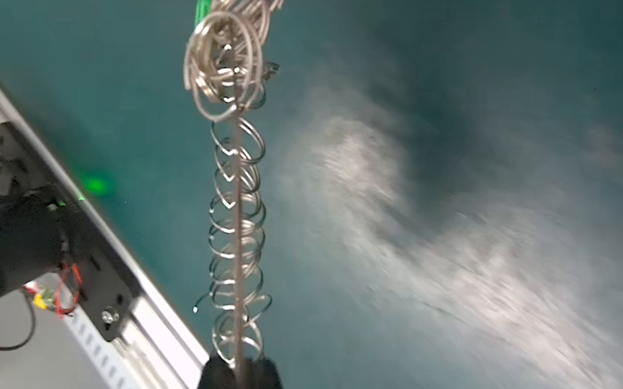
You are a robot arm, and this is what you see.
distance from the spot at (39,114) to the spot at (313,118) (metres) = 0.26
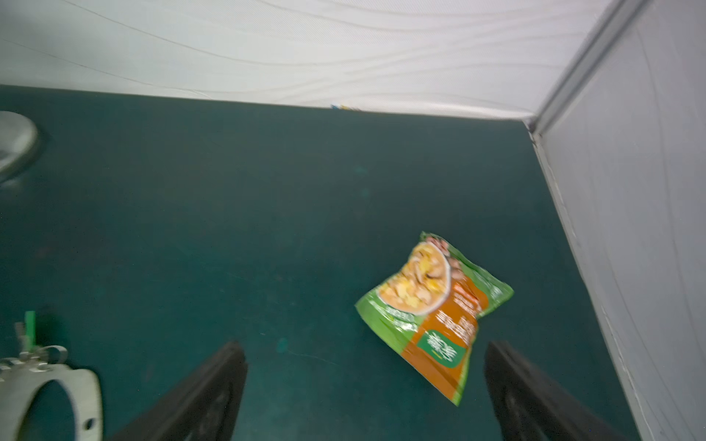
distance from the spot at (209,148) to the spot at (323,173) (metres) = 0.21
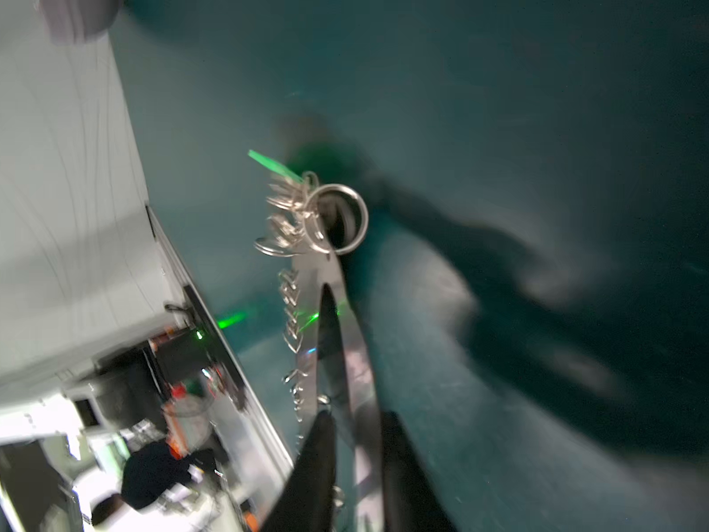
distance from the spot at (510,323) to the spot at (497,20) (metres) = 0.07
